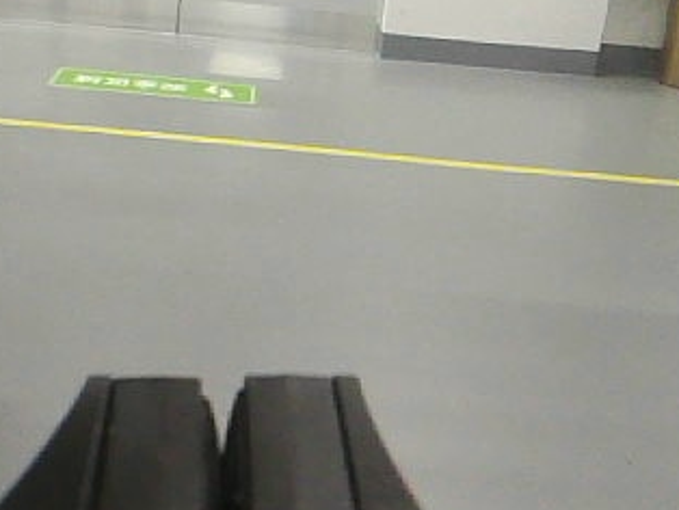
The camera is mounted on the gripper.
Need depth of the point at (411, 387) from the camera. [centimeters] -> 206.2
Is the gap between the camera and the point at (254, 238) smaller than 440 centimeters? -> Yes
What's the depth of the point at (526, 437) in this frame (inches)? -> 77.4
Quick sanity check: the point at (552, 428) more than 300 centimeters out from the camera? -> No
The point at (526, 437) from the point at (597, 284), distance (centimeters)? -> 77.0
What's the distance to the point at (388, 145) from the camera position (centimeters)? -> 347.5
